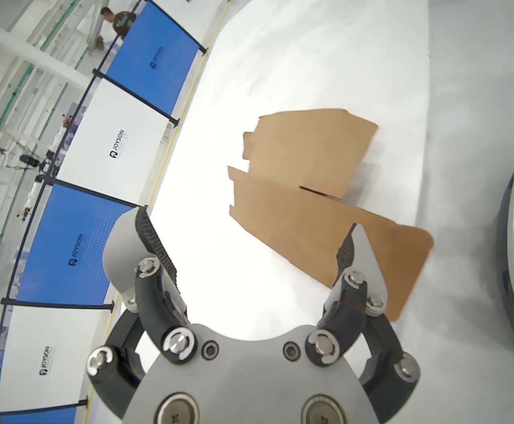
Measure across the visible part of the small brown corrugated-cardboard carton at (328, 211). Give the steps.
Real span ≈ 14.2 cm
Edge pixels: (298, 268), (375, 124)
Apparent span = sqrt((375 - 298)^2 + (268 - 124)^2) = 163 px
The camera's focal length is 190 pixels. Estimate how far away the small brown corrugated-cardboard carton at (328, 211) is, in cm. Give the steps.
Distance = focal length * real span / apparent span = 190 * 14.2 / 163 = 16.6 cm
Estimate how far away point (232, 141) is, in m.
0.368
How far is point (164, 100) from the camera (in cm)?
279.9
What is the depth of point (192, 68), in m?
2.994
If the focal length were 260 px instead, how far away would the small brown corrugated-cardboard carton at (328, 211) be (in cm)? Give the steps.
Distance = focal length * real span / apparent span = 260 * 14.2 / 163 = 22.7 cm
